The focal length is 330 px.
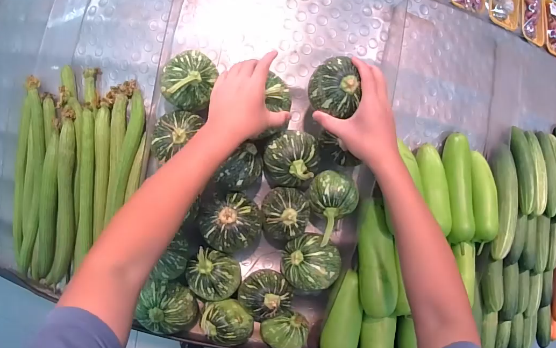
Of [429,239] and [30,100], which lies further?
[30,100]

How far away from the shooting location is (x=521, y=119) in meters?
0.679

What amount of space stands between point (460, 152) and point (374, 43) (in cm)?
29.4

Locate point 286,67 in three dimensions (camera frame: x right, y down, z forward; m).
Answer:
(0.017, -0.205, 0.620)

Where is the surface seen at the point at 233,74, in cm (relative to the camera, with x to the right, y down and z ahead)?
(-7.2, -16.0, 51.7)

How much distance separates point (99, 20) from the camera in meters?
0.582

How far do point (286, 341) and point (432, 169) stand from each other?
1.438 feet

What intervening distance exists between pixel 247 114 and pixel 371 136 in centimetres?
18.2

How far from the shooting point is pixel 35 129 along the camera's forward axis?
549mm

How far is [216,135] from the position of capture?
0.453m

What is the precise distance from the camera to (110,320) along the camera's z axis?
0.958 ft

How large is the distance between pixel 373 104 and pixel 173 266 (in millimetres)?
428

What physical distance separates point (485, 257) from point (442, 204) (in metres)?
0.205

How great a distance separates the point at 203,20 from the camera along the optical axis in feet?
1.952

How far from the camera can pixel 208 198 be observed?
1.925 ft

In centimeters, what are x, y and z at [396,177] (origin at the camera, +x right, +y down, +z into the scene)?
(16.5, 0.7, 44.0)

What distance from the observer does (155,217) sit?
392 mm

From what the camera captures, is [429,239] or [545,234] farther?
[545,234]

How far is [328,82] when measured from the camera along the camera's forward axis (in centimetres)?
48.5

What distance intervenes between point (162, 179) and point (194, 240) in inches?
8.01

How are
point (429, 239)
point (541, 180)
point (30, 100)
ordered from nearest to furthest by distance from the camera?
point (429, 239), point (30, 100), point (541, 180)

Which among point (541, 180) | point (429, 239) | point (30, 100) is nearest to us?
point (429, 239)

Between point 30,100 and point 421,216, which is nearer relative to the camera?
point 421,216
